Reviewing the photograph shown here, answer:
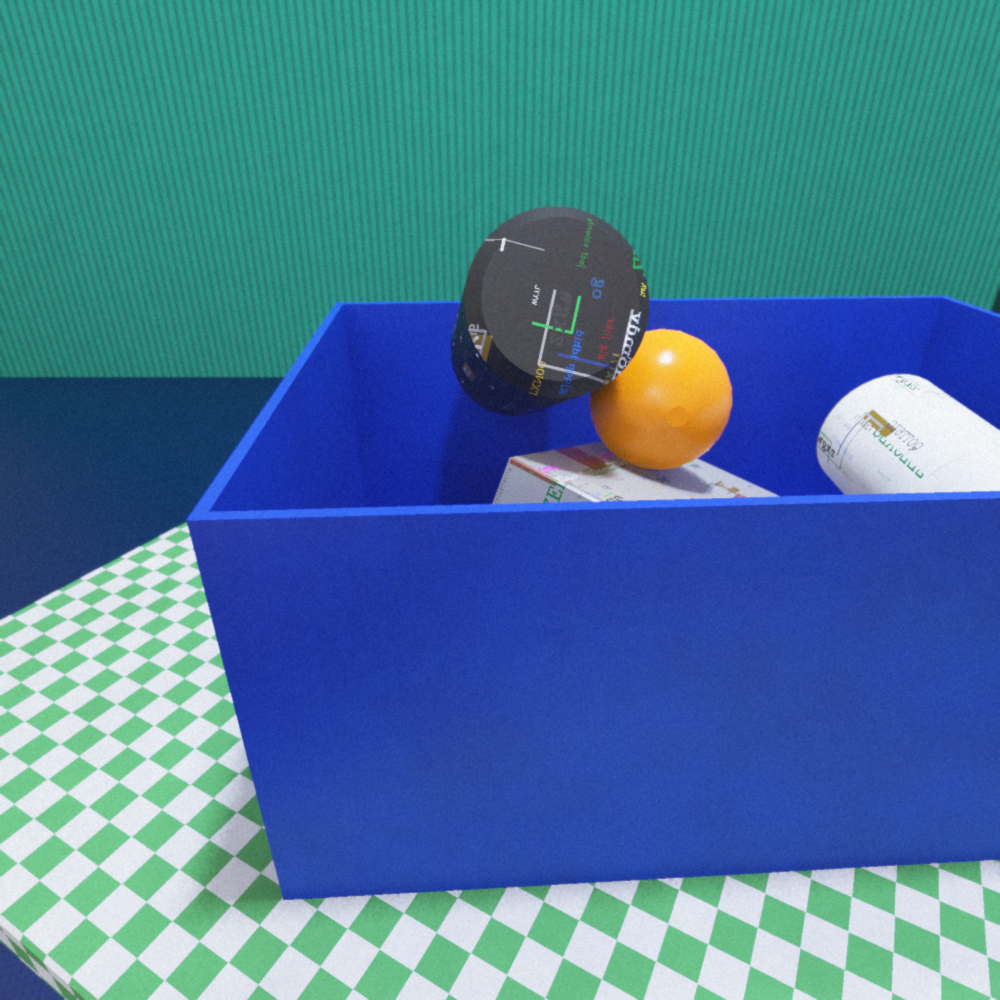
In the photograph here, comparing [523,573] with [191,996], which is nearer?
[523,573]

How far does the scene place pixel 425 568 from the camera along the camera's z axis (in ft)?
0.63

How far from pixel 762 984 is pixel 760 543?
0.16 m

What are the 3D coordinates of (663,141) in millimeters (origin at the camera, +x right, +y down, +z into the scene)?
(672, -1473, 2778)

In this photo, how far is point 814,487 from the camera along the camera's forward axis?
48.4cm

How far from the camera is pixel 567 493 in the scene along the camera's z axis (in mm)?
261

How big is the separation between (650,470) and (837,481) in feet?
0.32

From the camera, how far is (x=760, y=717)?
0.23m

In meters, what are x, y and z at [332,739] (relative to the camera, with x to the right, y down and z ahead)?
(-0.055, 0.078, 0.222)

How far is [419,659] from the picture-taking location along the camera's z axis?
207 millimetres

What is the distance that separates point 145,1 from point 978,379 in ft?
10.61

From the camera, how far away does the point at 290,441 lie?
10.75 inches

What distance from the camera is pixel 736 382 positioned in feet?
1.45

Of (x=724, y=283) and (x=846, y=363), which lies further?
(x=724, y=283)

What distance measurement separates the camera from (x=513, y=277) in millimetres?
253

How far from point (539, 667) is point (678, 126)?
10.080ft

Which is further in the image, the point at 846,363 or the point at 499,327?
the point at 846,363

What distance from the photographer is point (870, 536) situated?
19.5 centimetres

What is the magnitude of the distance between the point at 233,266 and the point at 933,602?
3267 millimetres

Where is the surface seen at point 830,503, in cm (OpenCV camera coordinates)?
(9.2, 0.1, 18.9)

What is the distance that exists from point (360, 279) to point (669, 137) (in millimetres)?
1434

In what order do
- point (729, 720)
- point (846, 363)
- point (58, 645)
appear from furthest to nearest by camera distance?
point (846, 363)
point (58, 645)
point (729, 720)

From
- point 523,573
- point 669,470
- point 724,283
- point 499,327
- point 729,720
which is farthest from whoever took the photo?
point 724,283
